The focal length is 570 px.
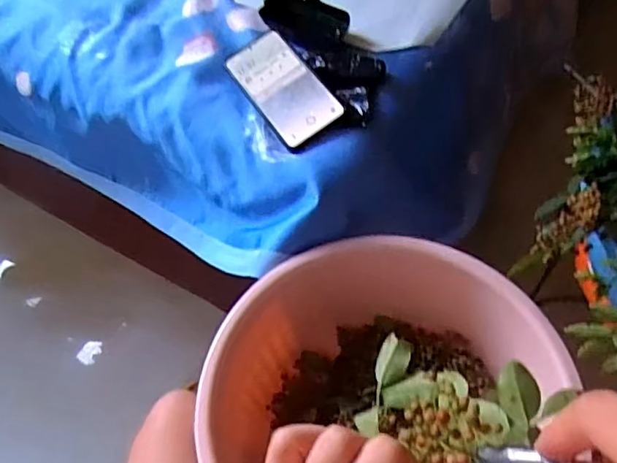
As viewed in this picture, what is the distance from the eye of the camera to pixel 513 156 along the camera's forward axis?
109.6 centimetres

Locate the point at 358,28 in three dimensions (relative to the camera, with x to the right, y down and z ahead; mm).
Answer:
(59, -240, 670)

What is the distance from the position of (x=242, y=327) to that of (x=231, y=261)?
0.362 ft

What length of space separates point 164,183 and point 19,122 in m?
0.285

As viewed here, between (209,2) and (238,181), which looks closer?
(238,181)

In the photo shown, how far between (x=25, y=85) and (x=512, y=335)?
69.1cm

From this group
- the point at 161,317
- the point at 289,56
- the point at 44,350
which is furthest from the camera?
the point at 161,317

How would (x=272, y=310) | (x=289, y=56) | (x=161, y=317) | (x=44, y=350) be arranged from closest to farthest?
1. (x=272, y=310)
2. (x=289, y=56)
3. (x=44, y=350)
4. (x=161, y=317)

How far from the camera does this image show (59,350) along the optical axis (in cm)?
197.2

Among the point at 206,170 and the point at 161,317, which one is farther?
the point at 161,317

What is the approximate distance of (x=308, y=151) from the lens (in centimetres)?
59.2

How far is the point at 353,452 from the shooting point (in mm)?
234

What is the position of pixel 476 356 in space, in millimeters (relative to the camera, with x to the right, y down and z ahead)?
(180, 134, 608)

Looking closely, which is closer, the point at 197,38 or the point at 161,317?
the point at 197,38

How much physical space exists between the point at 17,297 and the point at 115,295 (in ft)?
1.128

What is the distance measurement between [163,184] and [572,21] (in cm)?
80.1

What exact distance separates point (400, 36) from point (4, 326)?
5.355ft

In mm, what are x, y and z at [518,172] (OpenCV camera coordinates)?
(407, -114, 1099)

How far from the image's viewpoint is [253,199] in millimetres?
622

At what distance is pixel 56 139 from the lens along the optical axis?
0.805m

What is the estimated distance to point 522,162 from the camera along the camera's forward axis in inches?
42.95

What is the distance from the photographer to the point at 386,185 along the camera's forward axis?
647 millimetres

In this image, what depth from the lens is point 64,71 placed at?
724mm
